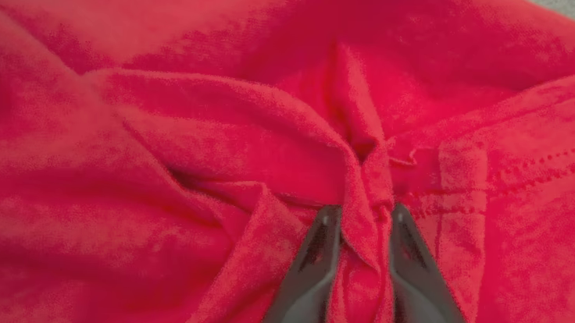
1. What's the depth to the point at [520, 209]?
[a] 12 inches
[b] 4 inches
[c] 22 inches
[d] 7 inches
b
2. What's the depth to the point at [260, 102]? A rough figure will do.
4 inches
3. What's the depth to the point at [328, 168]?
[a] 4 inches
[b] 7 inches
a
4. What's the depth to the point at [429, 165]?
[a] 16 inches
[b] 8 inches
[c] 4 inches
c
